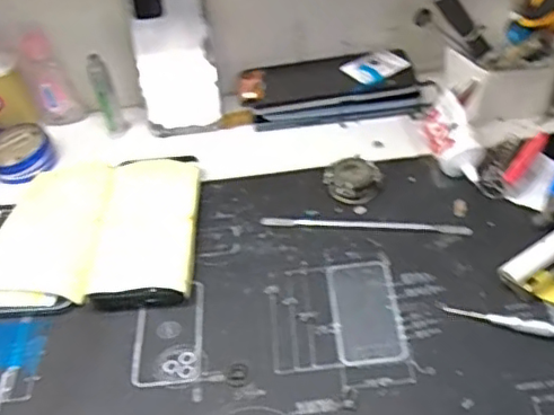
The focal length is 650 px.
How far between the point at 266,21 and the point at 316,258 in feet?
0.84

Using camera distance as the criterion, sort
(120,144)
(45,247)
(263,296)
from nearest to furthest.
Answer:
(263,296) < (45,247) < (120,144)

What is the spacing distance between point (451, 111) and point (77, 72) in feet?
1.27

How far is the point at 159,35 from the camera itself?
2.021ft

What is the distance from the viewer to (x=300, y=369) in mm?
448

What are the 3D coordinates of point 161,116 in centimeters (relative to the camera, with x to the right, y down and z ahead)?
(-11.5, -9.1, 65.1)

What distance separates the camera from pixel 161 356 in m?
0.47

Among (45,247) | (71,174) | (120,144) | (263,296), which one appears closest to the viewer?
(263,296)

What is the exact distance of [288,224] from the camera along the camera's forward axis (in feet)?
1.80

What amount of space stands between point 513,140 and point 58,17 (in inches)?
17.76

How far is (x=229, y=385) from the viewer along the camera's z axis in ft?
1.46

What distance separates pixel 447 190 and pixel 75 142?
0.38 metres

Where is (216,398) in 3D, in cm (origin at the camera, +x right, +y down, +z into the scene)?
(-4.1, 12.9, 43.8)

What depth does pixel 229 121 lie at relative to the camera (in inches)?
26.14

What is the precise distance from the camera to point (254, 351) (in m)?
0.46

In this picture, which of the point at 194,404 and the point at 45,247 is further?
the point at 45,247

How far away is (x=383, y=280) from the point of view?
49.5cm

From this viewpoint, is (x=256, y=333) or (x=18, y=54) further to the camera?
(x=18, y=54)

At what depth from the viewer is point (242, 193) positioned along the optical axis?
586mm

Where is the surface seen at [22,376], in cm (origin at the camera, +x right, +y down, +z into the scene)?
(-18.3, 12.1, 46.6)

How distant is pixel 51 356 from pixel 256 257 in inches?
6.74

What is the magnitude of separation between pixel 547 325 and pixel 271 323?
192 millimetres

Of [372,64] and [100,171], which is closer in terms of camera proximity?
[100,171]
